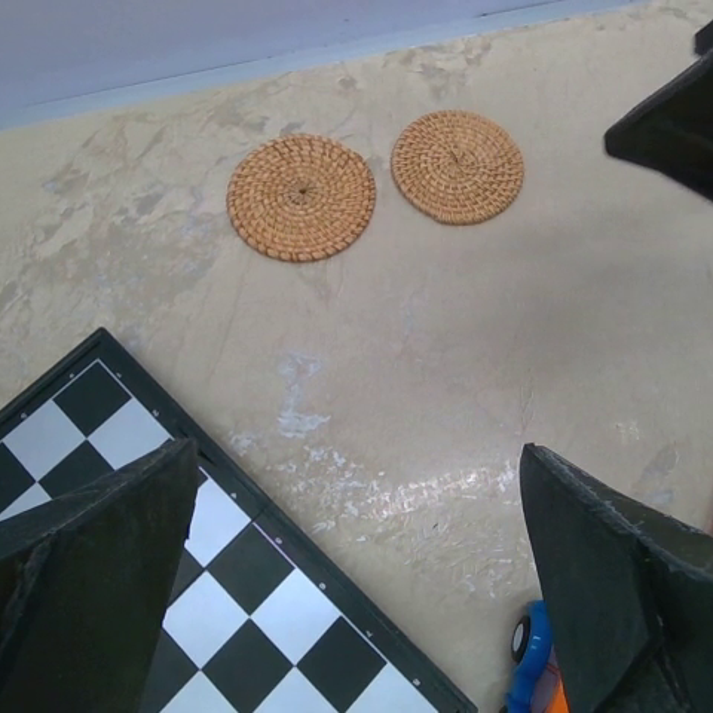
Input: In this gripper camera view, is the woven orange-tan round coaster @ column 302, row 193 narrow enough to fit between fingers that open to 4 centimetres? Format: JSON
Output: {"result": false}
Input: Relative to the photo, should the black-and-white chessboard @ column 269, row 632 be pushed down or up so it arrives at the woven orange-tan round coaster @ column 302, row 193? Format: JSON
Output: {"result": "up"}
